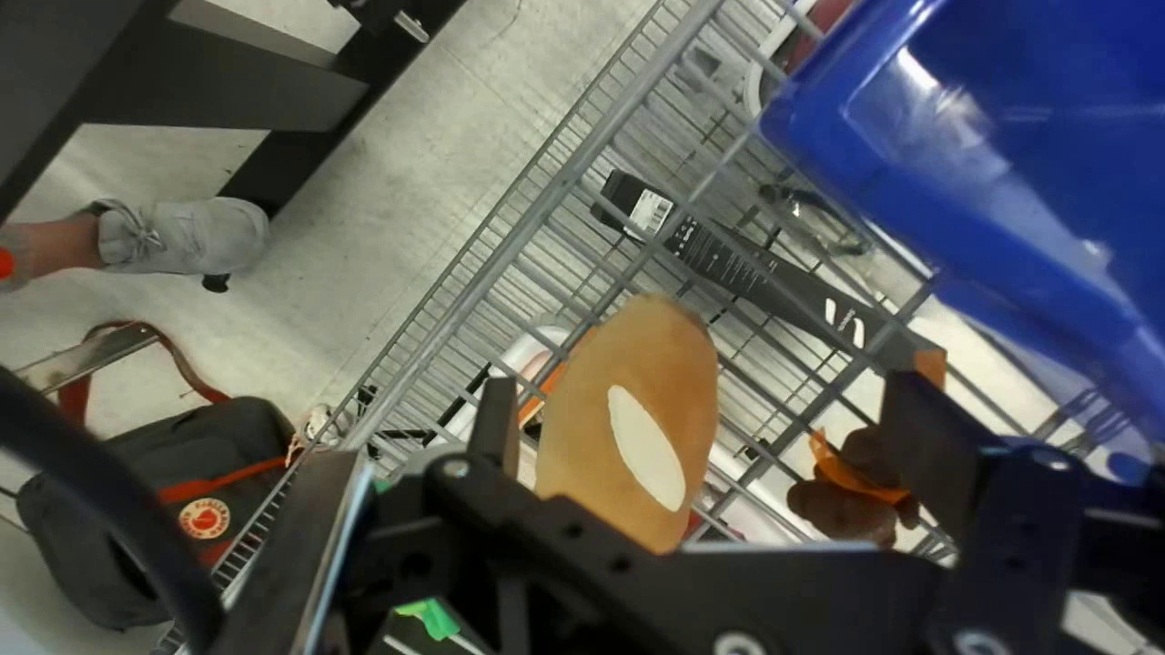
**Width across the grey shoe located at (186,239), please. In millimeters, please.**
83

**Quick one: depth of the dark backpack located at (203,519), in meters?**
0.913

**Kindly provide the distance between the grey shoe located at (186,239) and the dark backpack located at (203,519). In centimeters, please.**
39.2

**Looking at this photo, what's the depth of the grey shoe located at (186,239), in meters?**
0.783

